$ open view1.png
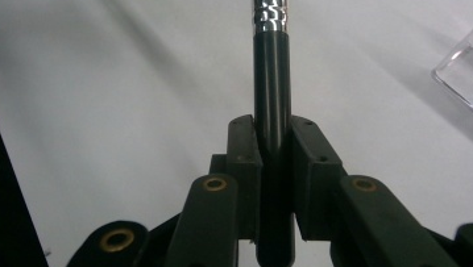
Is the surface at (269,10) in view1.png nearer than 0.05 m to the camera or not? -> no
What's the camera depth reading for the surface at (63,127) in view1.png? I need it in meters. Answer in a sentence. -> I'd say 0.199 m.
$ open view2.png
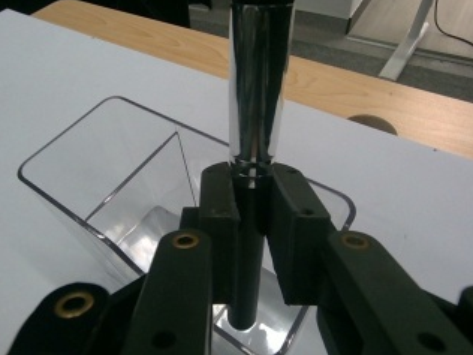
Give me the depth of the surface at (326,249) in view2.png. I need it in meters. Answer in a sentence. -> It's 0.074 m away.
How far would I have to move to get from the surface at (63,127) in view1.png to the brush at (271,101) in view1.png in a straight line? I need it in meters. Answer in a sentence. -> It's about 0.171 m.
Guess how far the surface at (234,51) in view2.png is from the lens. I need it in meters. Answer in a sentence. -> The surface at (234,51) in view2.png sits about 0.078 m away.
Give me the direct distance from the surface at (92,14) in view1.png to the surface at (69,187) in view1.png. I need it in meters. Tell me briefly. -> About 0.155 m, straight-line.
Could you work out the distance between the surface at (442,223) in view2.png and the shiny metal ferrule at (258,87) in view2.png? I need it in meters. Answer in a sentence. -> The distance is about 0.201 m.
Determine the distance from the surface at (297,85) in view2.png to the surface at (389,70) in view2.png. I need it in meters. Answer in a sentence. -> The distance is about 1.159 m.
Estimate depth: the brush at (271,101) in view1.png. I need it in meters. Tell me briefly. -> 0.086 m from the camera.
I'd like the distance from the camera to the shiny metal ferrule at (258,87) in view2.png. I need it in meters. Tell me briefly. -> Looks like 0.080 m.
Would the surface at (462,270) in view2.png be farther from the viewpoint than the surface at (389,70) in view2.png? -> no
